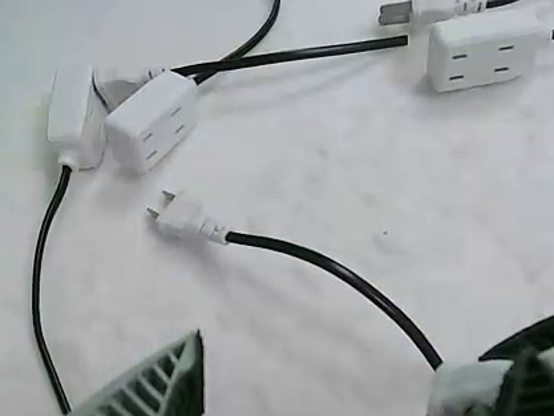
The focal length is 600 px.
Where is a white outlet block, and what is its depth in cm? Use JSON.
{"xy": [152, 118], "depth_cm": 29.3}
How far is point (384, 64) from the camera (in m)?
0.305
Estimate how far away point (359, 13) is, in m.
0.323
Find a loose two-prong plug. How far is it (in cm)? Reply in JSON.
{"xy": [178, 210], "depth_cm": 28.5}
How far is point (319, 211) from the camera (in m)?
0.275
